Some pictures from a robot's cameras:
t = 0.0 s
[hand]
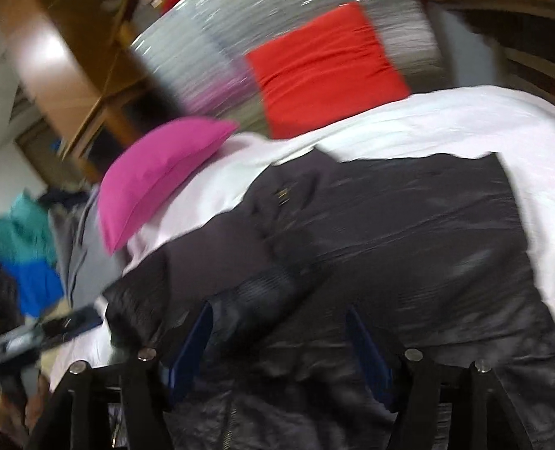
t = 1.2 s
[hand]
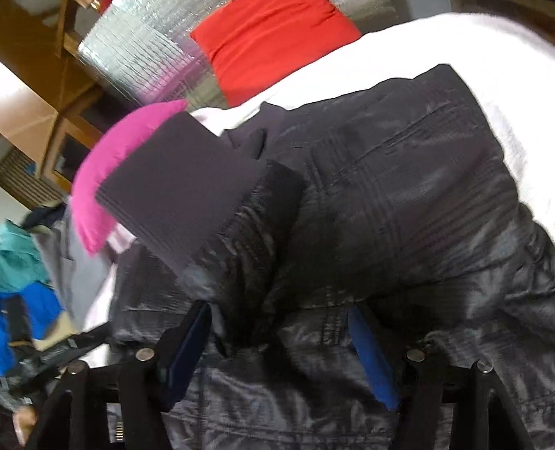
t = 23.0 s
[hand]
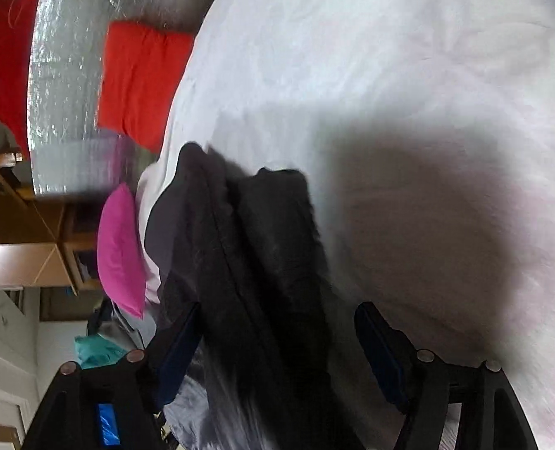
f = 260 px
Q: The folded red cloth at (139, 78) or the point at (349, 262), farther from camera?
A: the folded red cloth at (139, 78)
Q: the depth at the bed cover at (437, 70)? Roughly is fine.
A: 78mm
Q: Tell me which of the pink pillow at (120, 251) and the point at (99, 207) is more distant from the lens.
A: the point at (99, 207)
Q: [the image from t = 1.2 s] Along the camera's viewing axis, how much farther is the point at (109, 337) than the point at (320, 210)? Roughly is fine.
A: 62mm
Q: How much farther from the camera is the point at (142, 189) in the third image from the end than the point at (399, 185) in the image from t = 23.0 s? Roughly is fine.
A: 380mm
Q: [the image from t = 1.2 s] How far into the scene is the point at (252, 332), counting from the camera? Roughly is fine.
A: 160mm
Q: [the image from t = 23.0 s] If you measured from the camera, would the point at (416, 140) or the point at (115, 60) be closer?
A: the point at (416, 140)
